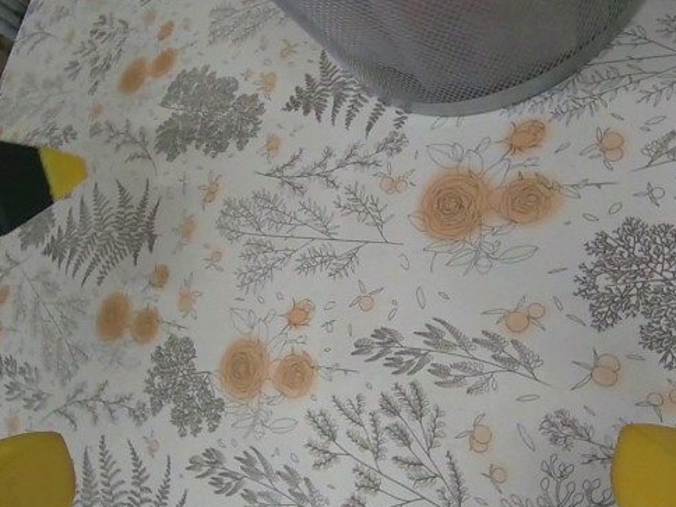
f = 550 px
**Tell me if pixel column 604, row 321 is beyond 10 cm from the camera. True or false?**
true

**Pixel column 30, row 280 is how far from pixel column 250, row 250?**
26.9 cm

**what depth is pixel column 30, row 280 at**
51.9 cm

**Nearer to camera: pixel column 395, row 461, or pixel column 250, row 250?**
pixel column 395, row 461

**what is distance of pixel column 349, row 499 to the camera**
30.2 cm

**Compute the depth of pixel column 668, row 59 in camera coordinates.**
28.1 cm

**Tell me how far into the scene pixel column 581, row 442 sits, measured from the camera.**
25.4 cm

